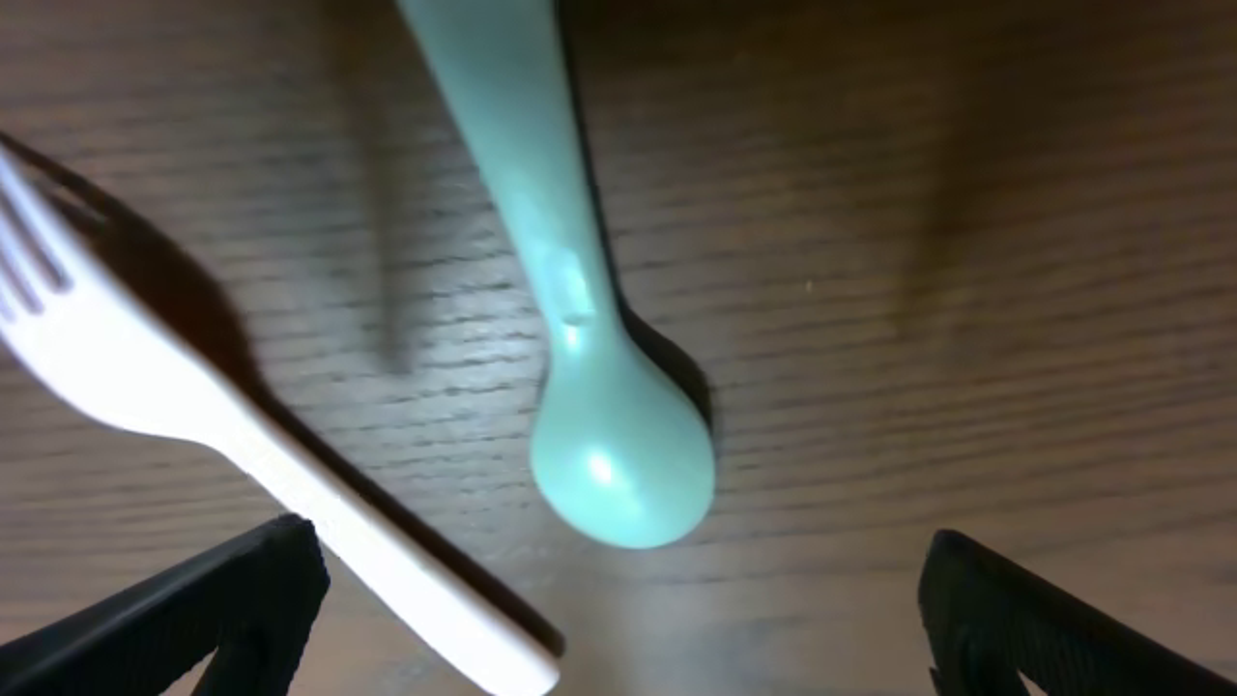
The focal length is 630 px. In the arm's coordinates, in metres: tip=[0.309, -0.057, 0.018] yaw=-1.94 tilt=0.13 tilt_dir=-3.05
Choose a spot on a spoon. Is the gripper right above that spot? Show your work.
Spoon: at (578, 331)
Where the gripper would land: (605, 474)
Offset right in the image ≈ -0.004 m
Offset up in the image ≈ 0.027 m
Image right, in the arm's axes = (cos(yaw), sin(yaw)) = (cos(-1.94), sin(-1.94)) = (-0.361, -0.933)
Image up, in the arm's axes = (-sin(yaw), cos(yaw)) = (0.933, -0.361)
Move = offset right × image right + offset up × image up = -0.004 × (-0.361, -0.933) + 0.027 × (0.933, -0.361) = (0.027, -0.006) m
New position = tip + move = (0.309, -0.057) + (0.027, -0.006) = (0.336, -0.063) m
Length of the move = √(0.027² + (-0.006)²) = 0.028 m
Lined up (within 0.02 m)? 0.028 ≥ 0.02, so no
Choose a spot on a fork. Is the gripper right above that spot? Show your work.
Fork: at (252, 445)
Where the gripper would land: (605, 474)
Offset right in the image ≈ -0.066 m
Offset up in the image ≈ 0.004 m
Image right, in the arm's axes = (cos(yaw), sin(yaw)) = (cos(-1.94), sin(-1.94)) = (-0.361, -0.933)
Image up, in the arm's axes = (-sin(yaw), cos(yaw)) = (0.933, -0.361)
Move = offset right × image right + offset up × image up = -0.066 × (-0.361, -0.933) + 0.004 × (0.933, -0.361) = (0.028, 0.060) m
New position = tip + move = (0.309, -0.057) + (0.028, 0.060) = (0.337, 0.003) m
Length of the move = √(0.028² + 0.060²) = 0.066 m
Lined up (within 0.02 m)? 0.066 ≥ 0.02, so no
